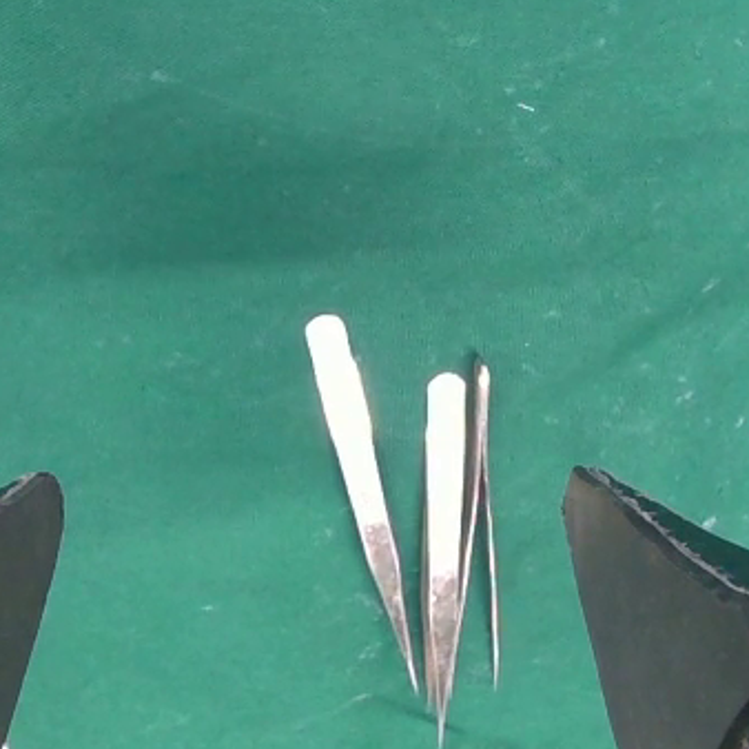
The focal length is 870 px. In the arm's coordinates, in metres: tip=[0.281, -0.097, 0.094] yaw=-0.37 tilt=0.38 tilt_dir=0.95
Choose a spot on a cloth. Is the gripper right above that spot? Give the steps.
Cloth: at (650, 103)
Spot straight below the gripper: (294, 294)
Offset right in the image: about 0.085 m
Offset up in the image: about 0.047 m
Image right, in the arm's axes = (cos(yaw), sin(yaw)) = (cos(-0.37), sin(-0.37)) = (0.932, -0.362)
Image up, in the arm's axes = (-sin(yaw), cos(yaw)) = (0.362, 0.932)
Move = offset right * image right + offset up * image up = 0.085 * (0.932, -0.362) + 0.047 * (0.362, 0.932) = (0.096, 0.013) m
Target = tip + move = (0.281, -0.097) + (0.096, 0.013) = (0.377, -0.084) m
Distance to move = sqrt(0.096^2 + 0.013^2) = 0.097 m
Lined up (within 0.02 m)? 0.097 >= 0.02, so no
